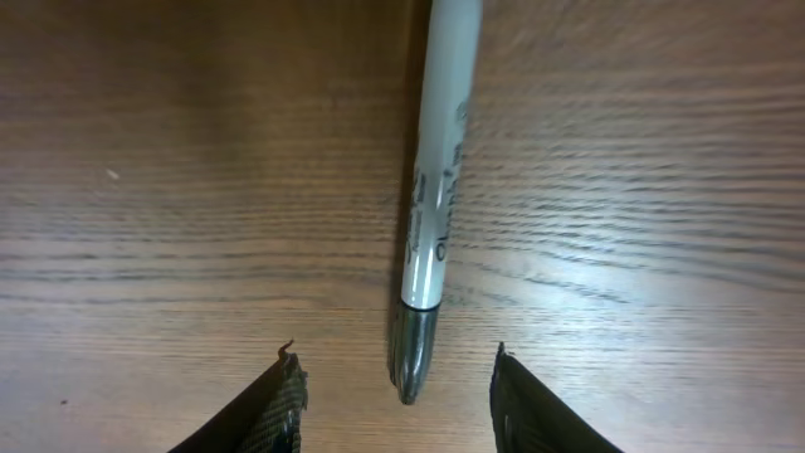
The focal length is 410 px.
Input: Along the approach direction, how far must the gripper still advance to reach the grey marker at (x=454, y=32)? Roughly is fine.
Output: about 3 centimetres
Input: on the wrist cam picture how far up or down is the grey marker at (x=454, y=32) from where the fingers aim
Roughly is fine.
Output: 7 centimetres up
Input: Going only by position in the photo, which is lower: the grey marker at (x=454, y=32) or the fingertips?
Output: the fingertips
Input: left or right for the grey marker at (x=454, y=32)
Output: right
